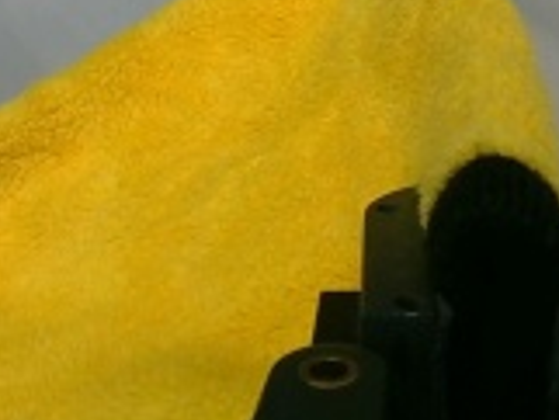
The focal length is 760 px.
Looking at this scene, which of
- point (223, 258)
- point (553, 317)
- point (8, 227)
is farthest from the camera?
point (8, 227)

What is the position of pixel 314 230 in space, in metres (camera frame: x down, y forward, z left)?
(0.005, 0.167, -0.008)

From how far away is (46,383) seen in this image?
176 mm

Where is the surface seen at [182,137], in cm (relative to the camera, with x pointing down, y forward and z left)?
(-1.8, 19.1, 2.3)

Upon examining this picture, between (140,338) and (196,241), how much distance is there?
0.081ft

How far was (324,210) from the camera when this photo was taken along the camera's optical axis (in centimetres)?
16.8

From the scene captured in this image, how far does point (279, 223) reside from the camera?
0.172 m

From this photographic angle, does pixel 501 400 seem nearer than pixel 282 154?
Yes

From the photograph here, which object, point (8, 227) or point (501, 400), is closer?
point (501, 400)

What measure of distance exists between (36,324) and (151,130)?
5.3cm

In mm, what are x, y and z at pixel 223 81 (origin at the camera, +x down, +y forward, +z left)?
(-32, 191, 13)

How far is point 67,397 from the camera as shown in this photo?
0.172 meters

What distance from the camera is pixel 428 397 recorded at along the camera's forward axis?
77mm

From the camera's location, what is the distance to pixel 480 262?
7.8cm

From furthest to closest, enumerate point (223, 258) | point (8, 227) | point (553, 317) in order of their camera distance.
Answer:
point (8, 227), point (223, 258), point (553, 317)

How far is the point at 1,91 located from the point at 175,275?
12.2 cm

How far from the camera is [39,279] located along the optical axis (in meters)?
0.192

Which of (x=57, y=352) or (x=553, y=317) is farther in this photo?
(x=57, y=352)

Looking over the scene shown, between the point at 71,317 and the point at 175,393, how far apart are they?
0.121ft

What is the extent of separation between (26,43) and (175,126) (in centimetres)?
10.6

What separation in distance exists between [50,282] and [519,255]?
5.46 inches

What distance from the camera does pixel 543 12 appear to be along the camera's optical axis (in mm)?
199

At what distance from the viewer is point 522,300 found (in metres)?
0.078
